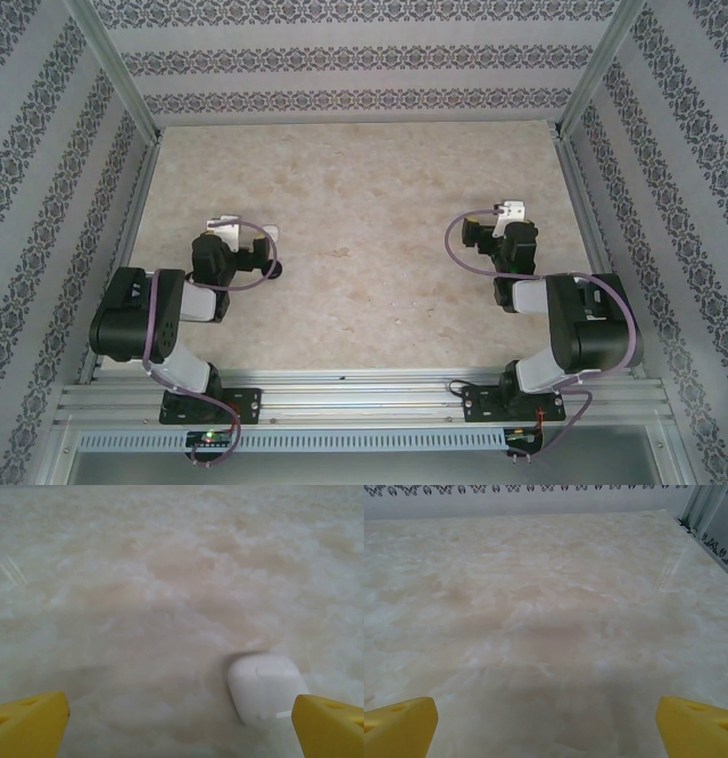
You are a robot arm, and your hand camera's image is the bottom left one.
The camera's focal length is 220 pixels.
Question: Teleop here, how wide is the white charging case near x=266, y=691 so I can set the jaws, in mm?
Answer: Close to 44 mm.

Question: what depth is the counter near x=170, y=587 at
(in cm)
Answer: The camera is 21.4 cm from the counter near x=170, y=587.

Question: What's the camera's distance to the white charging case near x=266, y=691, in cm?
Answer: 12.8 cm, roughly.

